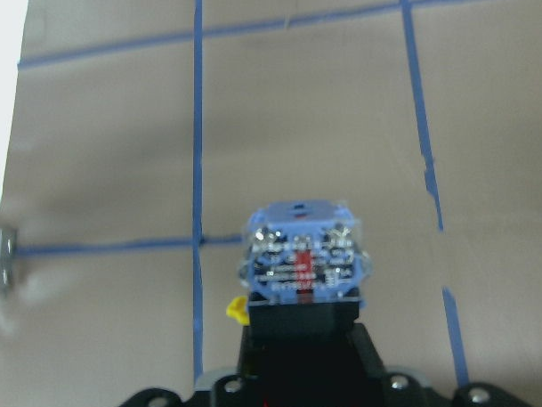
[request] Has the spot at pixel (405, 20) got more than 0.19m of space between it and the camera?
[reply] yes
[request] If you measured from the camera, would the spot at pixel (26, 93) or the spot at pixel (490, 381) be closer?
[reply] Should be the spot at pixel (490, 381).
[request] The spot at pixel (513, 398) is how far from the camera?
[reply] Looks like 0.105m.
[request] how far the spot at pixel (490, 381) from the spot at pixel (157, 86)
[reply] Roughly 0.454m.
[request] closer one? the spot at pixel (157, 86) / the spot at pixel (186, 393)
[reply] The spot at pixel (186, 393) is the nearer one.
